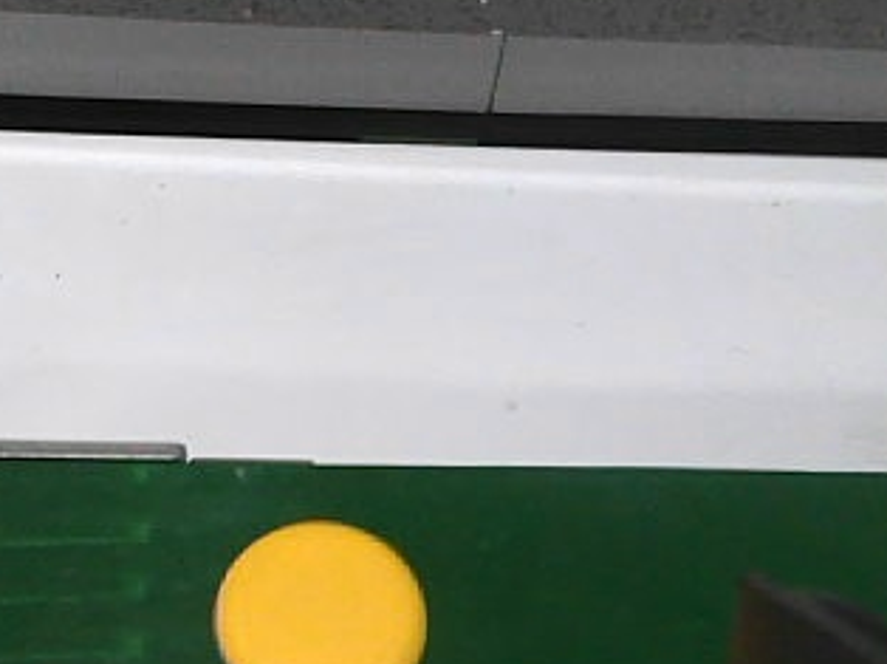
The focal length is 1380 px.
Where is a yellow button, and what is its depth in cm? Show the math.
Pixel: (317, 603)
Endpoints: (216, 620), (425, 620)
Apparent size = 425 - 216 = 209 px
Real size: about 4.0 cm
Distance from the camera = focal length * real size / apparent size = 1380 * 4.0 / 209 = 26.4 cm
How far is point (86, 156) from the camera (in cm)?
50.6
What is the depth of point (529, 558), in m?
0.340
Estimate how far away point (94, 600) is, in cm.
33.1
